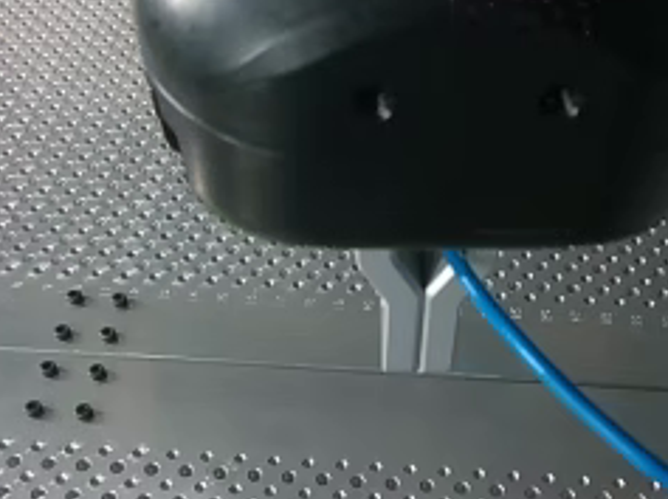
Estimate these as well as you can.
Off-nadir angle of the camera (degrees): 44
